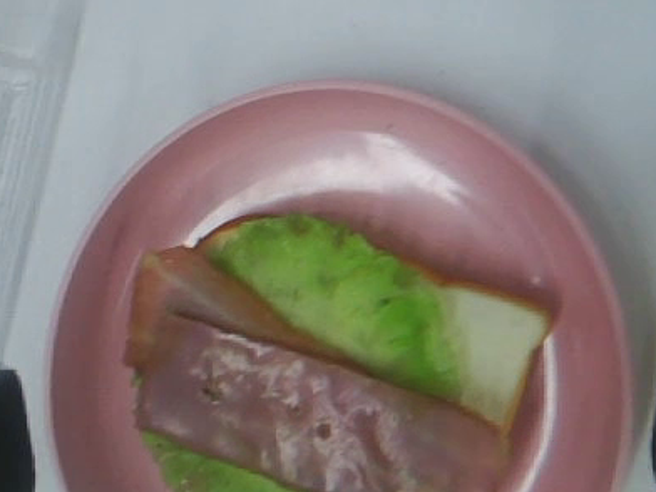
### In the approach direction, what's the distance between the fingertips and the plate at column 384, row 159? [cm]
18.9 centimetres

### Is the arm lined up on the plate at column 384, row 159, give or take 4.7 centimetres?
yes

